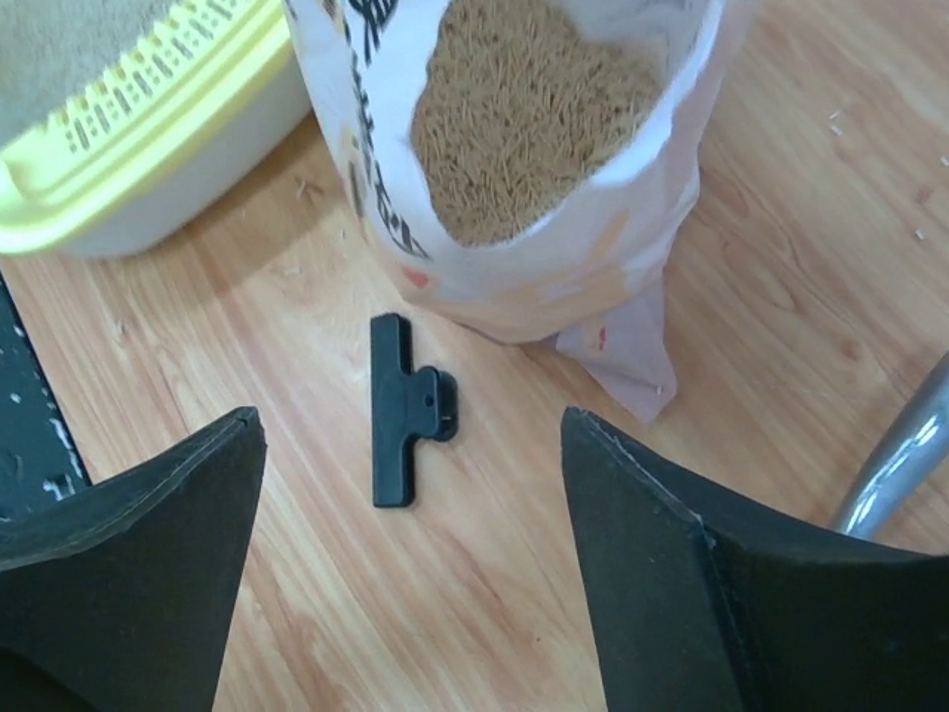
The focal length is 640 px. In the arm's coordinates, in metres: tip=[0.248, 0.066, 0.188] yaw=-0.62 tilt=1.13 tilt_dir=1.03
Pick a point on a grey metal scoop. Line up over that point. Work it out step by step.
Grey metal scoop: pixel (926, 430)
Spot straight below the gripper: (466, 475)
Error right in the image: about 0.181 m
Error up in the image: about 0.009 m
Image right, in the arm's axes = (cos(yaw), sin(yaw)) = (cos(-0.62), sin(-0.62)) = (0.814, -0.581)
Image up, in the arm's axes = (-sin(yaw), cos(yaw)) = (0.581, 0.814)
Move = error right * image right + error up * image up = 0.181 * (0.814, -0.581) + 0.009 * (0.581, 0.814) = (0.153, -0.098) m
New position = tip + move = (0.248, 0.066) + (0.153, -0.098) = (0.401, -0.032) m
Length of the move = sqrt(0.153^2 + (-0.098)^2) = 0.182 m
Lined up before the move (within 0.02 m)? 0.182 >= 0.02, so no
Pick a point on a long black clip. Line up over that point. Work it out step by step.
Long black clip: pixel (414, 396)
Spot straight below the gripper: (466, 475)
Error right in the image: about -0.024 m
Error up in the image: about 0.038 m
Image right, in the arm's axes = (cos(yaw), sin(yaw)) = (cos(-0.62), sin(-0.62)) = (0.814, -0.581)
Image up, in the arm's axes = (-sin(yaw), cos(yaw)) = (0.581, 0.814)
Move = error right * image right + error up * image up = -0.024 * (0.814, -0.581) + 0.038 * (0.581, 0.814) = (0.003, 0.045) m
New position = tip + move = (0.248, 0.066) + (0.003, 0.045) = (0.251, 0.111) m
Length of the move = sqrt(0.003^2 + 0.045^2) = 0.045 m
Lined up before the move (within 0.02 m)? 0.045 >= 0.02, so no
